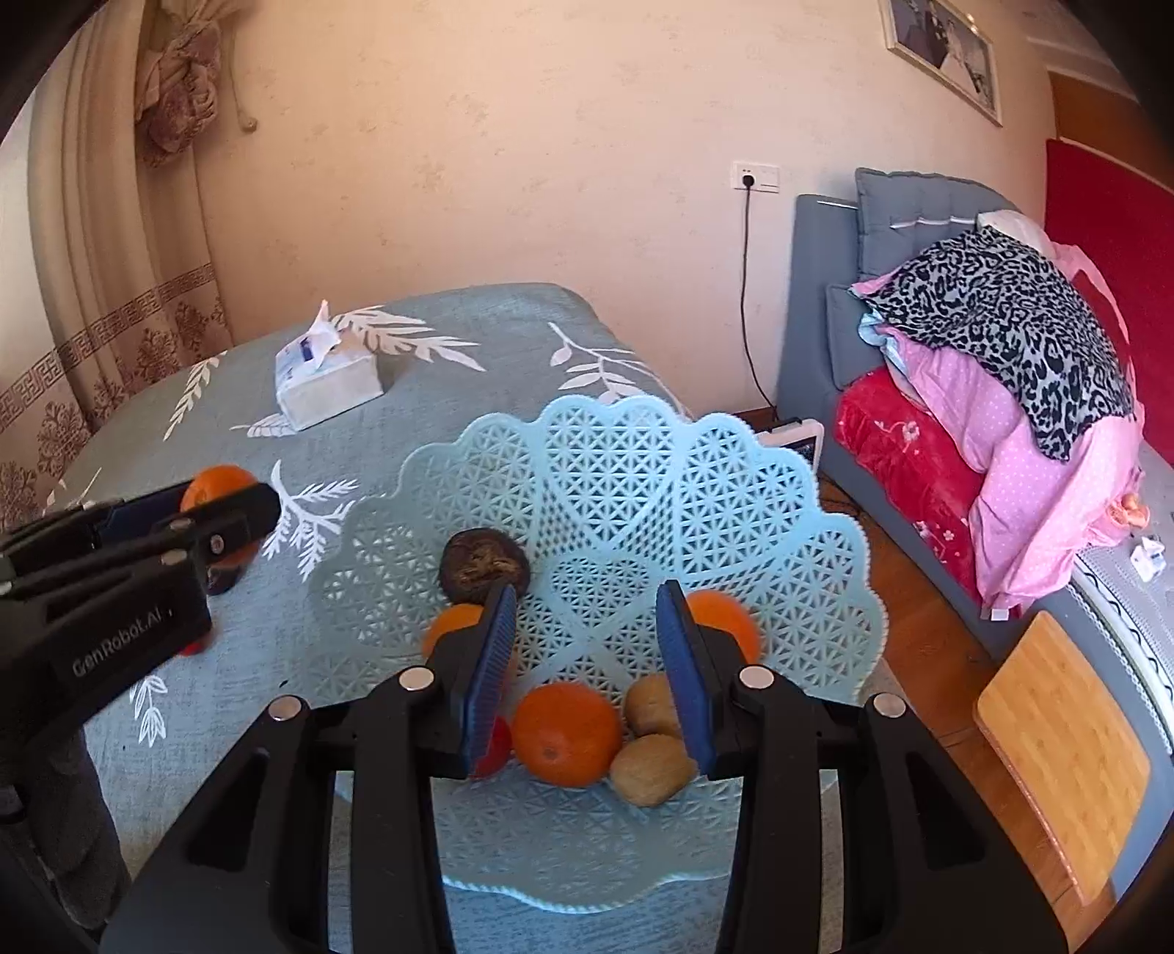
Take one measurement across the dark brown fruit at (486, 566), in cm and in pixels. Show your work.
Real size ≈ 4.0 cm
Edge pixels: (440, 566), (529, 566)
Size in pixels = 529 - 440 = 89 px
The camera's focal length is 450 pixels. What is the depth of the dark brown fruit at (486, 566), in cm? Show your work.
Distance from the camera = focal length × real size / size in pixels = 450 × 4.0 / 89 = 20.2 cm
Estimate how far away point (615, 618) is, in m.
0.196
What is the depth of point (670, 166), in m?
1.014
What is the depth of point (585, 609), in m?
0.201
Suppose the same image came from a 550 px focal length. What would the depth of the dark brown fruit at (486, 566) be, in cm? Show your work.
Distance from the camera = focal length × real size / size in pixels = 550 × 4.0 / 89 = 24.7 cm
